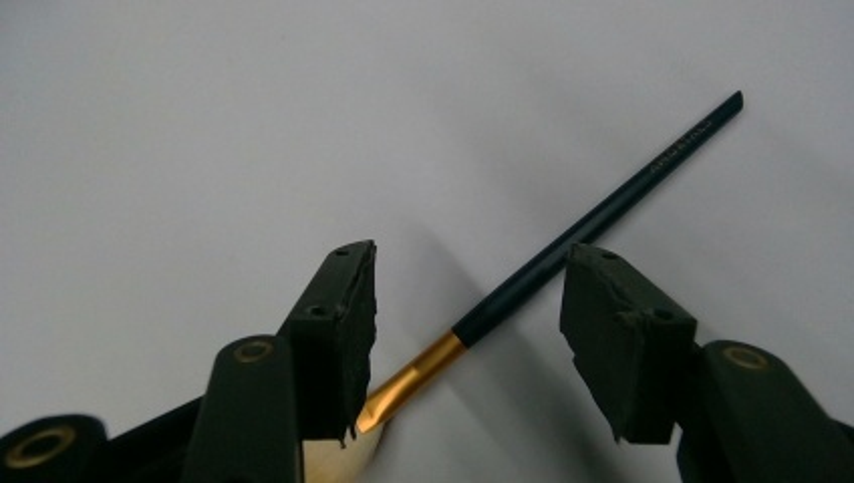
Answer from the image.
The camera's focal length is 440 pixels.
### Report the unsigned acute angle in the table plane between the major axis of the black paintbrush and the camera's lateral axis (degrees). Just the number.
39

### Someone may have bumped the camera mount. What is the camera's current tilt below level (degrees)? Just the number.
69

